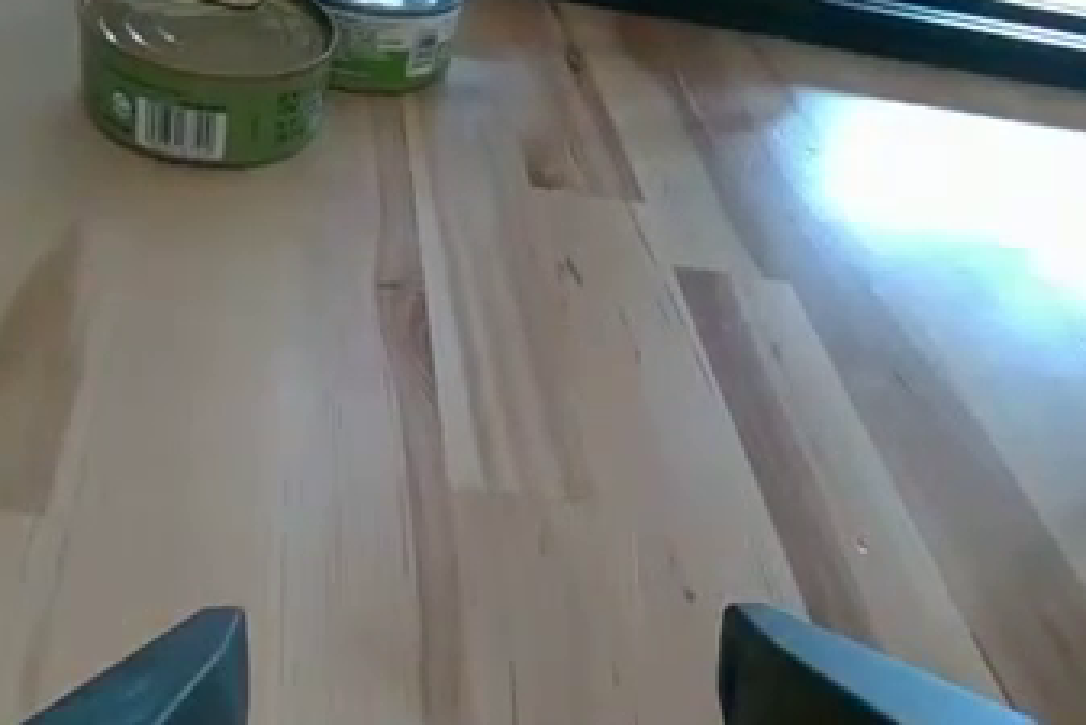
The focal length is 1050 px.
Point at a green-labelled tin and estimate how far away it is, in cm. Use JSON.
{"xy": [204, 37], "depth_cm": 34.1}
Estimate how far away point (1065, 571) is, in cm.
28.6
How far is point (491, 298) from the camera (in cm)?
32.5
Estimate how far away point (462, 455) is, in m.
0.273
